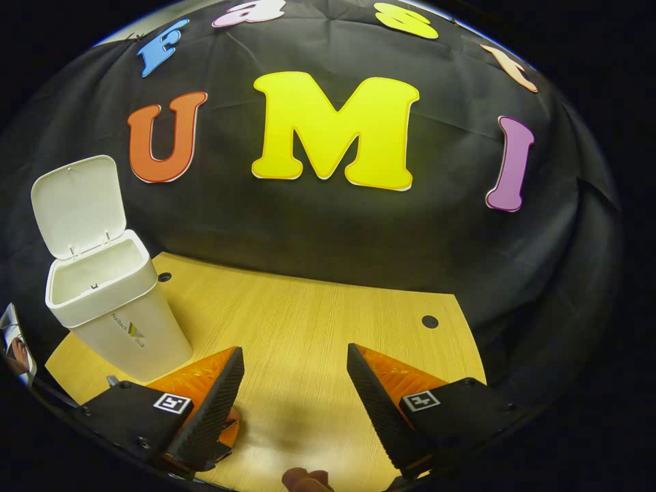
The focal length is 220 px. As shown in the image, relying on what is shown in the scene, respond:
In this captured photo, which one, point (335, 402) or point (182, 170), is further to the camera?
point (182, 170)

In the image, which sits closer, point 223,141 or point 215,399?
point 215,399

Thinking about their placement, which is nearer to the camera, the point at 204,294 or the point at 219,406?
the point at 219,406

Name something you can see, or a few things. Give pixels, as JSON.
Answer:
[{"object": "bin", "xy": [111, 321]}]

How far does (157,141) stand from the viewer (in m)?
0.430

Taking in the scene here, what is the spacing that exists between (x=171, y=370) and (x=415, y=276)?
0.696 metres

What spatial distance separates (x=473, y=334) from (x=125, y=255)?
1212 mm

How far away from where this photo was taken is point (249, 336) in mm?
443

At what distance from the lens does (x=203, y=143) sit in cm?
43.7

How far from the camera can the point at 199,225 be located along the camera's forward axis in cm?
55.5

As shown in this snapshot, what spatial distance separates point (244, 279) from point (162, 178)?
1.451ft

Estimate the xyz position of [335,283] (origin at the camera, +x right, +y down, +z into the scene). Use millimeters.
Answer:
(26, 135, 682)

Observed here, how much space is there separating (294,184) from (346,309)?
393mm

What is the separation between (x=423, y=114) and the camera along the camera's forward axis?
37.5 centimetres

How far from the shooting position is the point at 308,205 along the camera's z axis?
20.09 inches

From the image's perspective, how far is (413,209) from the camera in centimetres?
49.2

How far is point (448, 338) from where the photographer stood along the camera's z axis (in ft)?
1.624

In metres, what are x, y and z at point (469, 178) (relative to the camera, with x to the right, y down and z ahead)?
(0.349, -0.185, 0.431)
